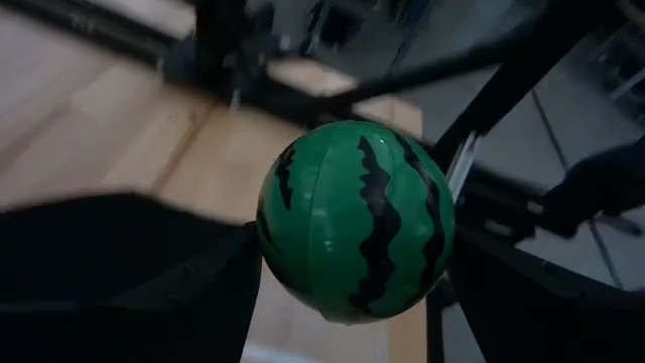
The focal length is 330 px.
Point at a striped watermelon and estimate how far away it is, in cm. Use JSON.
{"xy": [355, 221], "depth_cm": 8.1}
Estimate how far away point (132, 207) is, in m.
0.337
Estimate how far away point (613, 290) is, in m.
0.062
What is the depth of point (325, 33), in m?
2.308
